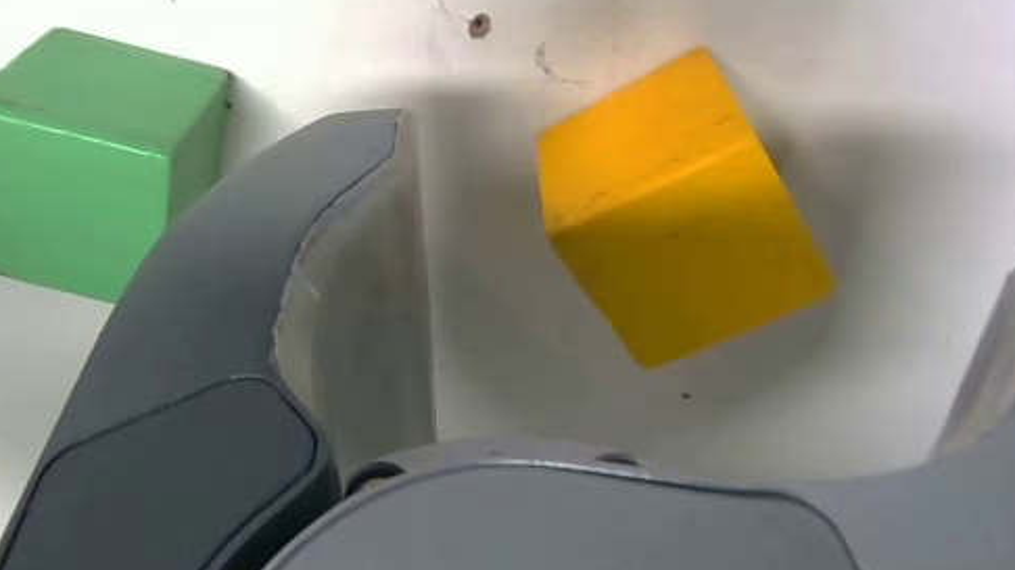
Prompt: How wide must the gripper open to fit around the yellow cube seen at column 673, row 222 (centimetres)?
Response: 4.0 centimetres

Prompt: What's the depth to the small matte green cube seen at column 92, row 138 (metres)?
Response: 0.151 metres

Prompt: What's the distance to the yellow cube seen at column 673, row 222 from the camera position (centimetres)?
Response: 14.7 centimetres

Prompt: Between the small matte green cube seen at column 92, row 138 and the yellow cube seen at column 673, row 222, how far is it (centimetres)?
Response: 10.7 centimetres

